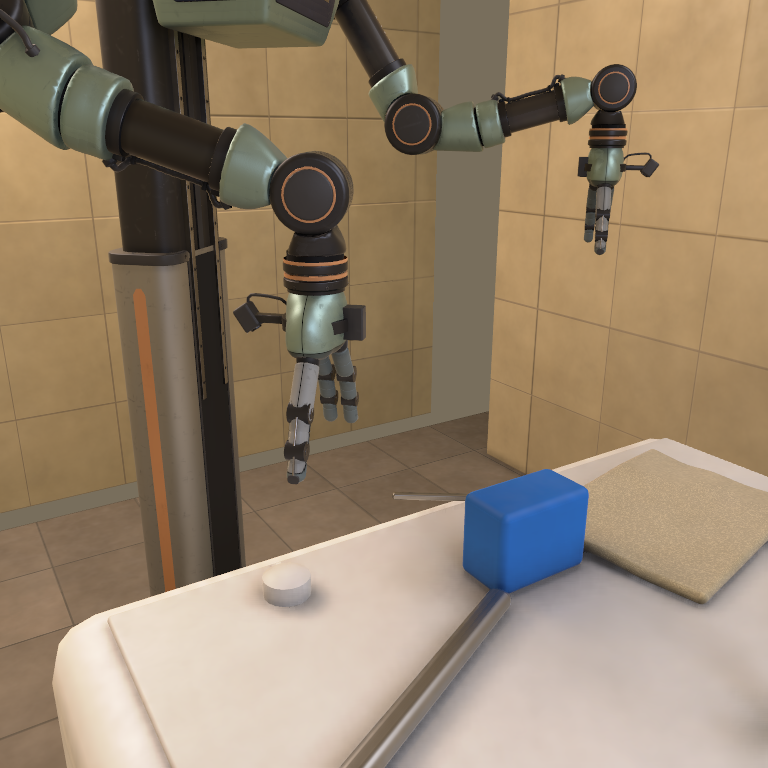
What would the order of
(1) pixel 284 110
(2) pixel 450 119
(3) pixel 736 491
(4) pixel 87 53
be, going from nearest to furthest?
(3) pixel 736 491
(2) pixel 450 119
(4) pixel 87 53
(1) pixel 284 110

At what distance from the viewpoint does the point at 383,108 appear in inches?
47.05

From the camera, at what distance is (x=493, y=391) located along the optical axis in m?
2.65

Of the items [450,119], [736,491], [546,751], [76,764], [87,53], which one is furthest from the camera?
[87,53]

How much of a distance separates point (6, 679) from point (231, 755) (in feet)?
4.52

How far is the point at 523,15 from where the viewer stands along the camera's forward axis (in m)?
2.22

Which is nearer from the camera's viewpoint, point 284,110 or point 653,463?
point 653,463

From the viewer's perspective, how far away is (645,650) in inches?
23.31

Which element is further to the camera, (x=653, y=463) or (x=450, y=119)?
(x=450, y=119)

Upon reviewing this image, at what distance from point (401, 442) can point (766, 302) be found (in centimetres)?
146.5

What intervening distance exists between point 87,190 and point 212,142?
5.847 feet

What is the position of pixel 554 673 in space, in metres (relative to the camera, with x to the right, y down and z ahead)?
(0.133, 0.226, 0.566)

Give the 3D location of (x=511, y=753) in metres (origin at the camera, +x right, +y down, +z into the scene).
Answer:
(0.087, 0.251, 0.492)

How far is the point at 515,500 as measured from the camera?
65.8 cm

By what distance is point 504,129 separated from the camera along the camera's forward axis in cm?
117.5

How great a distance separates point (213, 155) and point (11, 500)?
6.798ft

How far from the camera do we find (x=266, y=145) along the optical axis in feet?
2.01

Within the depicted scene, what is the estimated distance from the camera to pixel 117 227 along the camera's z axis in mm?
2259

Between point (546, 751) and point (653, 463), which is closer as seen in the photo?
point (546, 751)

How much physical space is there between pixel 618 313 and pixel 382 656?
1721 millimetres

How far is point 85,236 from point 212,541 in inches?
53.94

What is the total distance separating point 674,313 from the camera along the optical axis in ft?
6.39

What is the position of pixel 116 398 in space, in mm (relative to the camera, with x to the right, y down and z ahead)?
(-887, 48, 2402)
